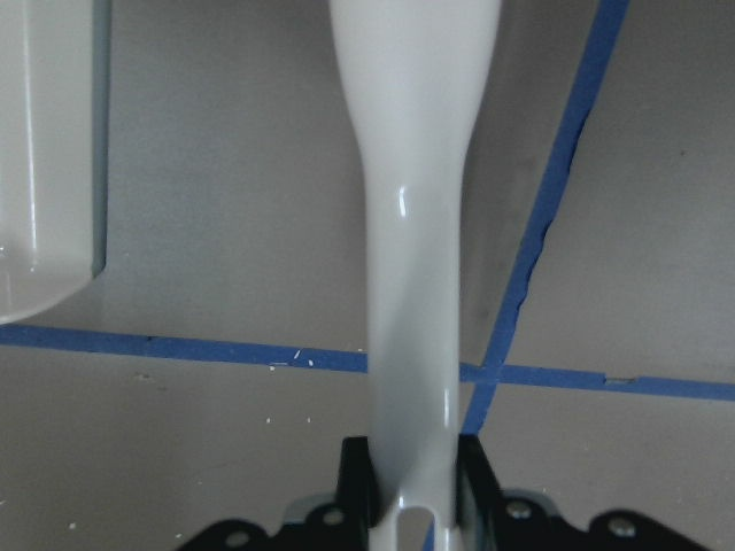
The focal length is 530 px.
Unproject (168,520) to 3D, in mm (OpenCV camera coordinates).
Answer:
(-95, 115, 252)

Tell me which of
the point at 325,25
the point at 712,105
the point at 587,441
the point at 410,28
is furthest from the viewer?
the point at 587,441

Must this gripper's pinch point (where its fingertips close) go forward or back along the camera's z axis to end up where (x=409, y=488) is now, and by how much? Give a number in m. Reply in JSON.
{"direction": "back", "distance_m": 0.022}

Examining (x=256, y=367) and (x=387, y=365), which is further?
(x=256, y=367)

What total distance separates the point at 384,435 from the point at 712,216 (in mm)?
161

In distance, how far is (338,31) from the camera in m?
0.125

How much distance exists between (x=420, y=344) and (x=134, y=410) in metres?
0.145

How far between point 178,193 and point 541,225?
132 millimetres

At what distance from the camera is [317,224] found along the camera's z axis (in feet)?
0.630

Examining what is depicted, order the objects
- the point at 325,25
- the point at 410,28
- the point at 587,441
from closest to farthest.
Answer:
1. the point at 410,28
2. the point at 325,25
3. the point at 587,441

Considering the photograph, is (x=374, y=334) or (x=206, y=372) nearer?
(x=374, y=334)

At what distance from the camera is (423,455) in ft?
0.449

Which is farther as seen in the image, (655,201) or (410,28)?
(655,201)

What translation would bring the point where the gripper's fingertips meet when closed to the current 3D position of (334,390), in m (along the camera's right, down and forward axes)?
(-0.027, -0.009, 0.066)

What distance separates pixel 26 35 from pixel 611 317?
23.1cm

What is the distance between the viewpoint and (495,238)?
0.663 feet

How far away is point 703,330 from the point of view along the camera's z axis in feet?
0.763

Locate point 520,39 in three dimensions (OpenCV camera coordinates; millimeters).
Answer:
(49, -76, 170)

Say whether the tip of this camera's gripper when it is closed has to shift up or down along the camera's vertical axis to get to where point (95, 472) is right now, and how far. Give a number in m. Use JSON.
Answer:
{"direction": "down", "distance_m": 0.028}

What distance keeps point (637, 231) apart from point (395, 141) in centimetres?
12.9

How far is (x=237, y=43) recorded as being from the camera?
0.534 feet

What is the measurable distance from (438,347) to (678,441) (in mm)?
198

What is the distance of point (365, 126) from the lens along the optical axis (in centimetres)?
12.7

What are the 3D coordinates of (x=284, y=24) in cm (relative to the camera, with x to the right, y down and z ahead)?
(-2.6, -7.7, 16.2)

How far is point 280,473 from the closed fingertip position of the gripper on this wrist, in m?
0.105

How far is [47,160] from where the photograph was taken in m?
0.169

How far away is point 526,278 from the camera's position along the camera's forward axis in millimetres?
211
